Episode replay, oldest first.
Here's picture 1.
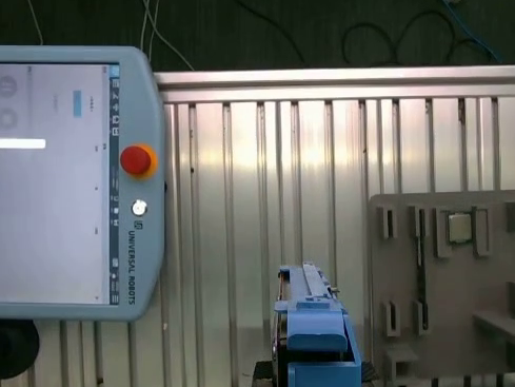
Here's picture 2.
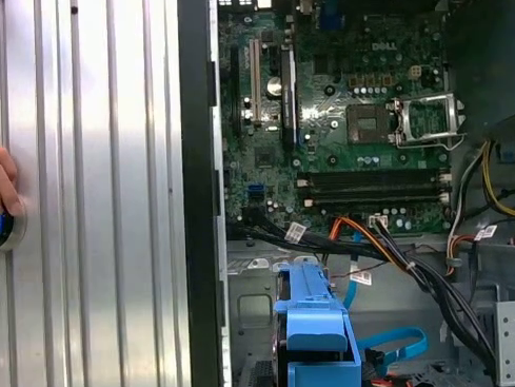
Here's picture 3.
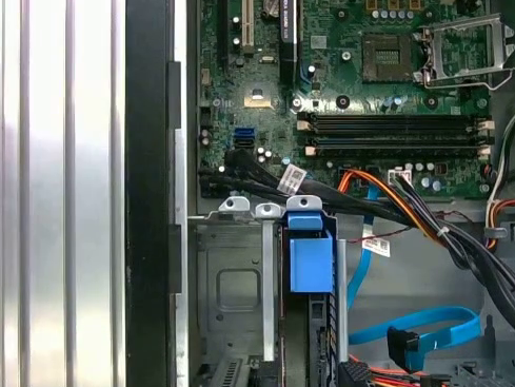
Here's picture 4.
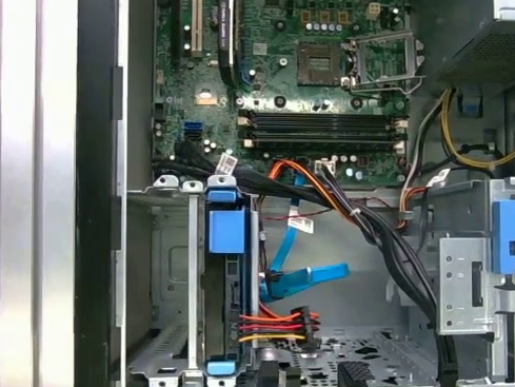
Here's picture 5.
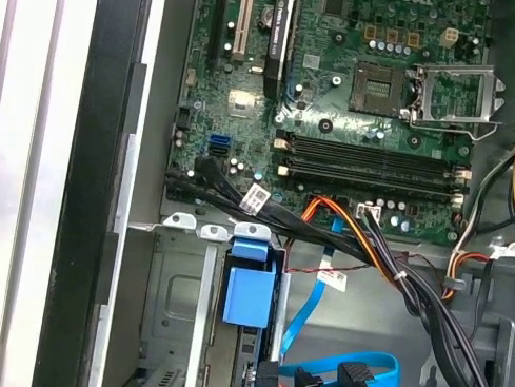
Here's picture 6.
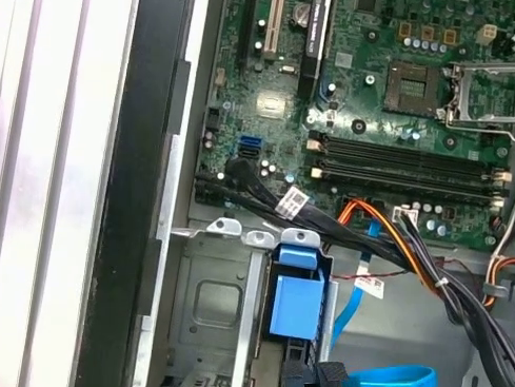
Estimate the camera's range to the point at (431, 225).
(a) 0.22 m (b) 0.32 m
b
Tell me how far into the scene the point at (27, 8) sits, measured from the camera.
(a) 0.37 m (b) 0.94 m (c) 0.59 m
a
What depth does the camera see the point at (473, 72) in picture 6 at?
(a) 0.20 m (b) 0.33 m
b
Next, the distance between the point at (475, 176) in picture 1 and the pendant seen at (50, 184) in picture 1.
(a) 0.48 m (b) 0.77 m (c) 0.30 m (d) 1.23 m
a
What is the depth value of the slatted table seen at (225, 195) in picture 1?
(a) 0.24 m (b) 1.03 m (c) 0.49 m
c
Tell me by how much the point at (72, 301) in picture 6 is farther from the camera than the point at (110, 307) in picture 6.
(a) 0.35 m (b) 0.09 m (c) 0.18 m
c
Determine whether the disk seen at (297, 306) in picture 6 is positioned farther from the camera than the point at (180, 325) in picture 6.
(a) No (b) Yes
a
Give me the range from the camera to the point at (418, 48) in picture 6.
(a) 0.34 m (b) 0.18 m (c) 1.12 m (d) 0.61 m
a
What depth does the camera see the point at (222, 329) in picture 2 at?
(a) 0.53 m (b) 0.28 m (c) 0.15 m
b
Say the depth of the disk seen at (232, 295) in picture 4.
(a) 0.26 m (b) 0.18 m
a
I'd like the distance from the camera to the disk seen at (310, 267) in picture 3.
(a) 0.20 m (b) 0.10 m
a
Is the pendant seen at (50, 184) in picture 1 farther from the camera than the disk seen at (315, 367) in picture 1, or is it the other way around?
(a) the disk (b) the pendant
b
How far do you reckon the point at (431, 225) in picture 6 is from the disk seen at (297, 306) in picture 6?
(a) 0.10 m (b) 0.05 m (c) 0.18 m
c
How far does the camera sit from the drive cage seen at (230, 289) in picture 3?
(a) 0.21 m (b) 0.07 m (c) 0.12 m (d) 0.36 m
d
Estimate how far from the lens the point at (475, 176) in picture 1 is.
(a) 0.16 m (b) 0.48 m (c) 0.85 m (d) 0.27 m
b
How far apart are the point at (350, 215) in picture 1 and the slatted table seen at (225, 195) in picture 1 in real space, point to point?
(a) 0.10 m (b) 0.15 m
b
